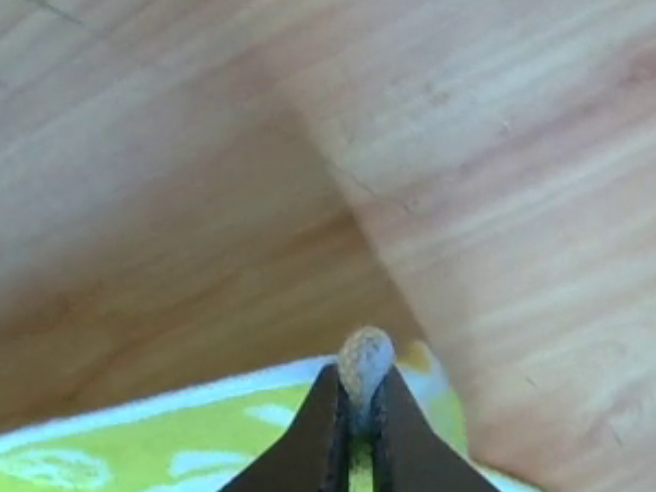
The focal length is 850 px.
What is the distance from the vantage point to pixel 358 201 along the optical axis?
0.242 metres

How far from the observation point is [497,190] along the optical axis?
9.51 inches

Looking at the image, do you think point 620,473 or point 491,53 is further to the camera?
point 620,473

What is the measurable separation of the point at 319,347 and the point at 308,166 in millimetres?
58

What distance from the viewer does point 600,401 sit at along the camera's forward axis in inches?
10.74

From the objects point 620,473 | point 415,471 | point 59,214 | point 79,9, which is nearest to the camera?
point 415,471

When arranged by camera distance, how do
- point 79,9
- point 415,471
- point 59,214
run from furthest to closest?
point 59,214 > point 79,9 > point 415,471

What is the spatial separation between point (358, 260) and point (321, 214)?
18mm

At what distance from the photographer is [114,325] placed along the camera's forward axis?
0.255 metres

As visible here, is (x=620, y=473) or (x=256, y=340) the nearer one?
(x=256, y=340)

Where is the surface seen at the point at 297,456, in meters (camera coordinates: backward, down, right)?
(-0.104, 0.026, -0.004)

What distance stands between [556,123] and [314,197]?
2.78 inches

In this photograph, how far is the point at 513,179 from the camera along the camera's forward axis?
240 mm

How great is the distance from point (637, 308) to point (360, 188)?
96 mm

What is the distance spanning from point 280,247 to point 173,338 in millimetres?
44

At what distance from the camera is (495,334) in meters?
0.261

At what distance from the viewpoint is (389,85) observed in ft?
0.750

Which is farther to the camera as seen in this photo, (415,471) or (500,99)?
(500,99)

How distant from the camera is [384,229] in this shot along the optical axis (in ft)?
0.805

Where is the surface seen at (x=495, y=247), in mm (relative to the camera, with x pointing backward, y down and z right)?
(-249, 0, 50)

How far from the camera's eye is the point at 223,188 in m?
0.239

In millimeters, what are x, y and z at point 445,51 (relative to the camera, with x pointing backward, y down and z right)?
(-225, -52, 31)

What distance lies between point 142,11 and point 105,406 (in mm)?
122
